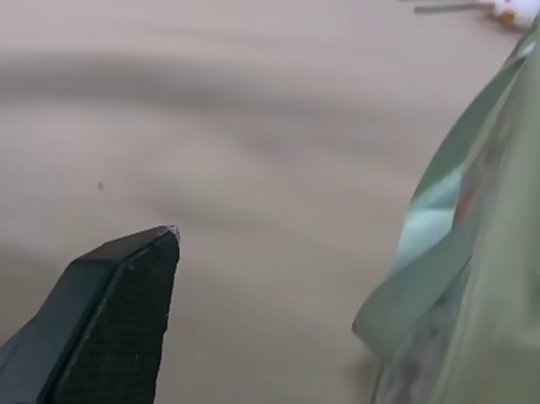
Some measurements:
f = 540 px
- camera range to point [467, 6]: 621 mm
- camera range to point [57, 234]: 291 mm
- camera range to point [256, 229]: 309 mm
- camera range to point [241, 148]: 362 mm
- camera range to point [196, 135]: 367 mm
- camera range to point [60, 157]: 336 mm
